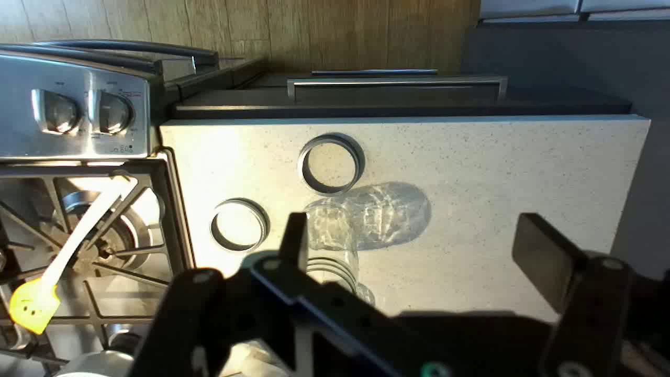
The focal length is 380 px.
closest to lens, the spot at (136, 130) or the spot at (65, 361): the spot at (136, 130)
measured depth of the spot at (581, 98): 0.569 m
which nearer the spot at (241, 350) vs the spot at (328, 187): the spot at (328, 187)
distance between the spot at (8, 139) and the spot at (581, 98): 0.801 m
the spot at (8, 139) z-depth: 0.506 m
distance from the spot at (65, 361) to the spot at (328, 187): 0.559 m
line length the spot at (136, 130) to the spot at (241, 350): 0.420 m
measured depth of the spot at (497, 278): 0.626 m
